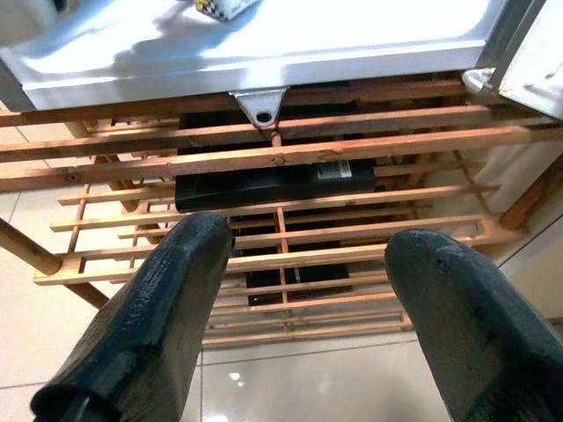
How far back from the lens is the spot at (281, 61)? 28.3 cm
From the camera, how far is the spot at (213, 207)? 46.7 cm
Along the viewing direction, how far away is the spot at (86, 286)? 48.6 cm
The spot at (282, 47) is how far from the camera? 28.3 cm
